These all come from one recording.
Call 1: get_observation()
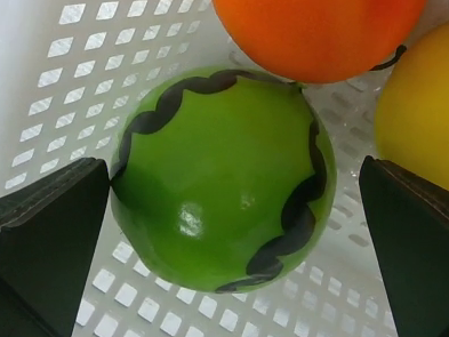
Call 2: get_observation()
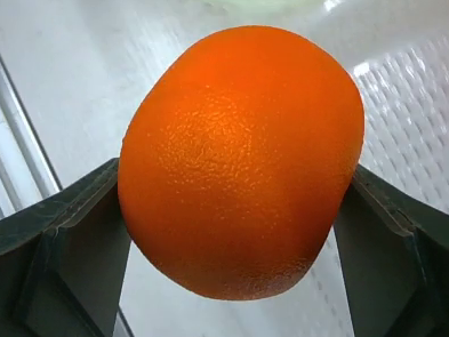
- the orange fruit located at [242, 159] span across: 5.6 centimetres
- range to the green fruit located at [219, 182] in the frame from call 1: 12.2 centimetres
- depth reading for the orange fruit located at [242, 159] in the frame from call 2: 9.9 centimetres
